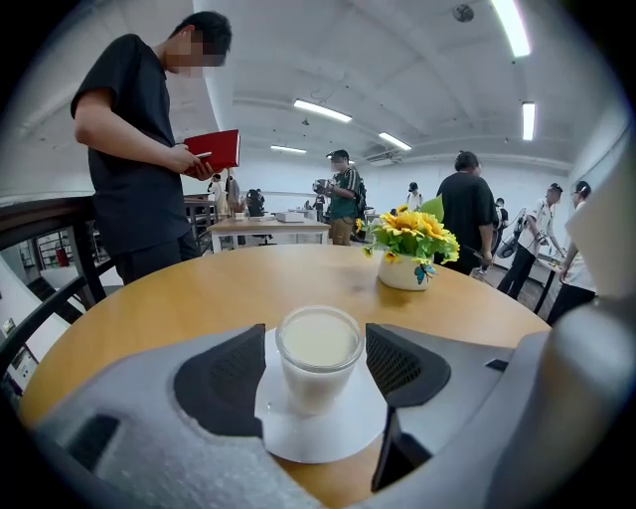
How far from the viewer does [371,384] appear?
107 millimetres

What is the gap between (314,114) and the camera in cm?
303.1

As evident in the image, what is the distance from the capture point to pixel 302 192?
18.746ft

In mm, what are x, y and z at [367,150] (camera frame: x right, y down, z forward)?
(1858, -3838, 4889)

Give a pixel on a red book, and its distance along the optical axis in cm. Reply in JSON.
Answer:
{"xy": [221, 148], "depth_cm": 48.2}

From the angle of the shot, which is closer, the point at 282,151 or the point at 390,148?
the point at 390,148

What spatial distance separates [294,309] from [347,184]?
165.0 centimetres

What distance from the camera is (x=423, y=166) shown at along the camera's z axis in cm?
396.5

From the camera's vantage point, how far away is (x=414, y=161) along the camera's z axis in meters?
4.049

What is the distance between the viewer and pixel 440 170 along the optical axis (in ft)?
11.655

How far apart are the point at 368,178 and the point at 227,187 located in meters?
5.612

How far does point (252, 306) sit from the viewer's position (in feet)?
0.725

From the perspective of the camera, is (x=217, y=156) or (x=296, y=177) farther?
(x=296, y=177)

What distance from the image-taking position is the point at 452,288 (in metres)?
0.296

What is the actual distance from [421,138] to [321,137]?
10.512 feet

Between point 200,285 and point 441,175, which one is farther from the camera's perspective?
point 441,175

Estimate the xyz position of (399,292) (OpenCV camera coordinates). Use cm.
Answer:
(17.1, 8.6, 28.5)

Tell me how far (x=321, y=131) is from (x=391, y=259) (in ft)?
16.861

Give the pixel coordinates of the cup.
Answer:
(319,353)
